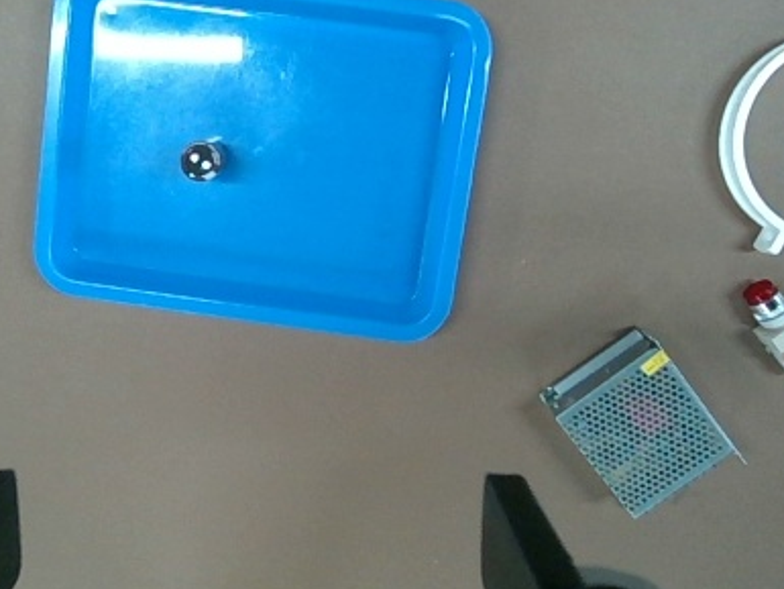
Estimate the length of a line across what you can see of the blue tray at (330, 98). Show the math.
Real size ~ 33.3 cm
Opposite edges: (45, 120), (471, 176)
Apparent size = sqrt((471 - 45)**2 + (176 - 120)**2) = 430 px
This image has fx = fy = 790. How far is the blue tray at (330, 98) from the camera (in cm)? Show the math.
Depth = focal length * real size / apparent size = 790 * 33.3 / 430 = 61.2 cm
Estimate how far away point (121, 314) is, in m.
0.661
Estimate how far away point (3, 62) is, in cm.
63.6
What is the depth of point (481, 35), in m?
0.590
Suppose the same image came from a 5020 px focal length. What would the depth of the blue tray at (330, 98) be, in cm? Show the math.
Depth = focal length * real size / apparent size = 5020 * 33.3 / 430 = 388.8 cm
